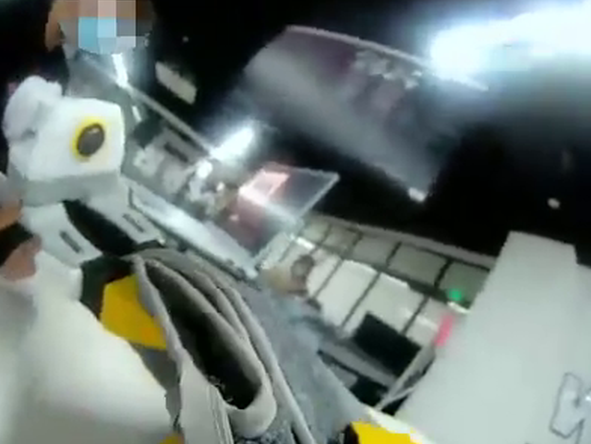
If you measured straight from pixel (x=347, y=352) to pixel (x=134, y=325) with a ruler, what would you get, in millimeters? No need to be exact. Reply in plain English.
Just about 2407 millimetres.
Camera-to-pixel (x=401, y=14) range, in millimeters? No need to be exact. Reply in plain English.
The camera is 2005 millimetres from pixel (x=401, y=14).
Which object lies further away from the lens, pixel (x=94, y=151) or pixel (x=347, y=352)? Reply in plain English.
pixel (x=347, y=352)
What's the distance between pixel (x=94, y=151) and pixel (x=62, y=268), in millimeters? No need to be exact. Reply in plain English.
Looks like 75 millimetres.
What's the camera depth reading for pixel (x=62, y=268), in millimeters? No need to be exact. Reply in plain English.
It's roughly 130 millimetres from the lens.
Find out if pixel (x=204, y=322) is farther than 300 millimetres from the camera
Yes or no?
No.
